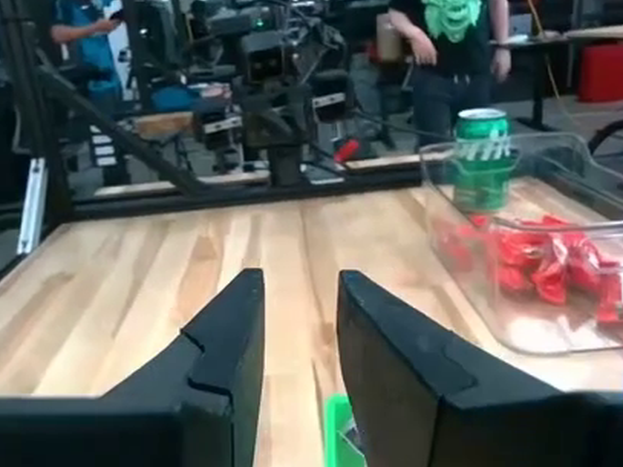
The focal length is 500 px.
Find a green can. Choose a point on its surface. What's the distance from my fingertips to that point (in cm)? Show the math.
Where the fingertips would meet: pixel (313, 298), depth ≈ 10.9 cm
Green can: pixel (482, 156), depth ≈ 58.9 cm
Forward = object depth - fingertip depth = 58.9 - 10.9 = 48.0 cm
Right of the fingertips ≈ 24.6 cm
Down from the fingertips ≈ -8.5 cm
Total distance = √(forward² + right² + down²) = √(48.0² + 24.6² + (-8.5)²) = 54.6 cm
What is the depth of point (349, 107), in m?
0.619
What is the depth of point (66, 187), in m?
0.779
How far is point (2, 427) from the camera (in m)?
0.035
